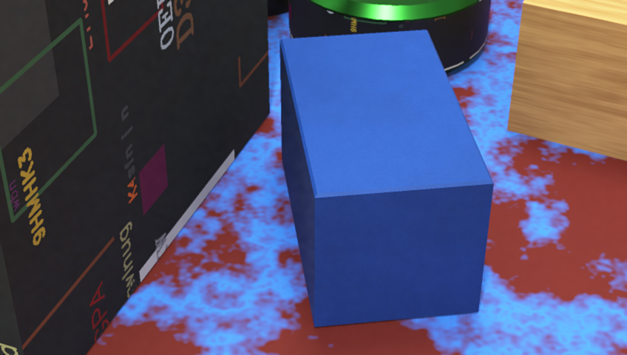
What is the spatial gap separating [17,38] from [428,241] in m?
0.133

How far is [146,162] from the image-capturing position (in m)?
0.353

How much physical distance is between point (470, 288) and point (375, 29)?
0.135 meters

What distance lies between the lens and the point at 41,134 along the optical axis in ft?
0.955

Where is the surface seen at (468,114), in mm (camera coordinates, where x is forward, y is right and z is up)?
(448, 60, 25)

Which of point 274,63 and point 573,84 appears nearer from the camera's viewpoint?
point 573,84

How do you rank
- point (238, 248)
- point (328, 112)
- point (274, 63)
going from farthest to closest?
point (274, 63)
point (238, 248)
point (328, 112)

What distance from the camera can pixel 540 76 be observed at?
42.0cm

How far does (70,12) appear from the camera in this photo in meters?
0.291

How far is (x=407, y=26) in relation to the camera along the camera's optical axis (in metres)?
0.447

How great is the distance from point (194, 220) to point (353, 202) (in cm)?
8.7

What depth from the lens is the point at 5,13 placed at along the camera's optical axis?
0.265m

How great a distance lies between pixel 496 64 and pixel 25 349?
24.7cm

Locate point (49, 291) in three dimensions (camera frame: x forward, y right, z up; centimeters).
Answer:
(31.3, -7.2, -3.1)

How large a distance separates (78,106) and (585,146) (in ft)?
0.671

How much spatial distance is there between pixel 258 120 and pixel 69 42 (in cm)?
14.9

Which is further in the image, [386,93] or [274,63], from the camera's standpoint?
[274,63]

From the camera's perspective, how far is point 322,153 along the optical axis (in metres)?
0.338

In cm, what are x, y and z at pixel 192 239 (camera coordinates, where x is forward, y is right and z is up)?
(38.7, -4.1, -2.1)

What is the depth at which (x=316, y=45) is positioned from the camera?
389mm

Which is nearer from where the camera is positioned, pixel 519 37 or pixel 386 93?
pixel 386 93

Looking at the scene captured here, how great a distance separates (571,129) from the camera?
42.7 cm

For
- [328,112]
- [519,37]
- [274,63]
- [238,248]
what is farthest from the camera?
[274,63]
